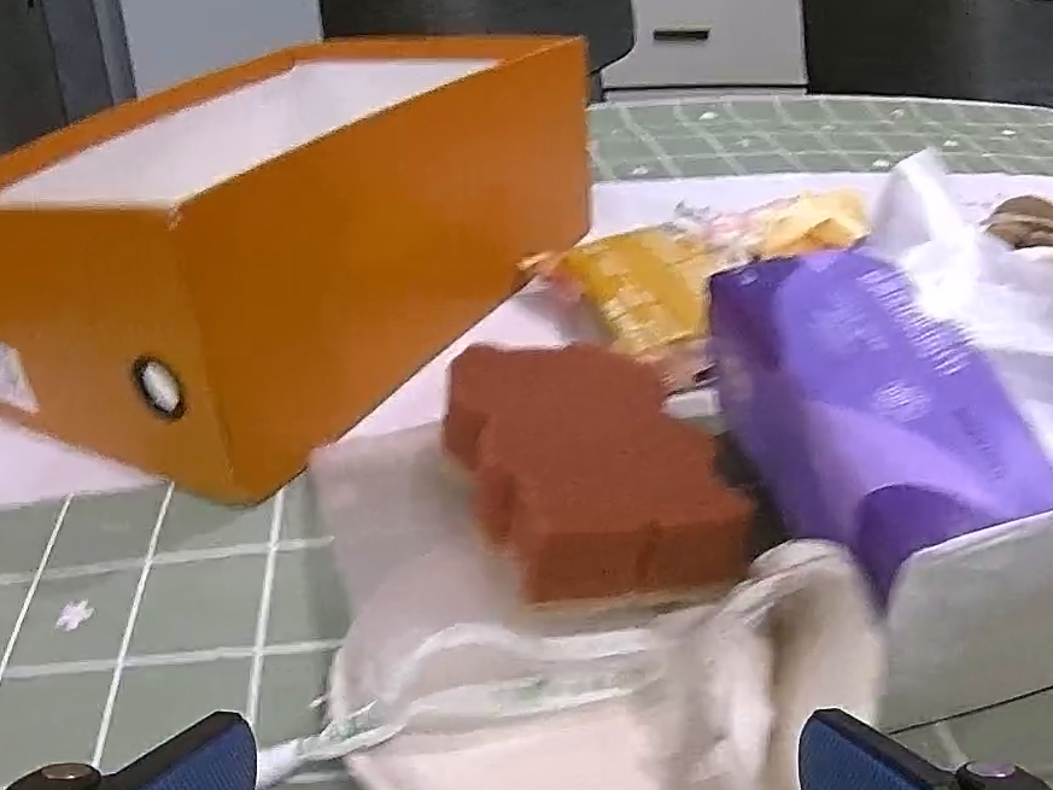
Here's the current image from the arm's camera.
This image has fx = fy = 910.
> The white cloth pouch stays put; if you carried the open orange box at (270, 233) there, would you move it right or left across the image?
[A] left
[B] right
B
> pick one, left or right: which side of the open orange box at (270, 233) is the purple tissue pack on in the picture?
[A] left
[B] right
B
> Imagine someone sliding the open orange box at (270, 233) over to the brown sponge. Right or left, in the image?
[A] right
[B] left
A
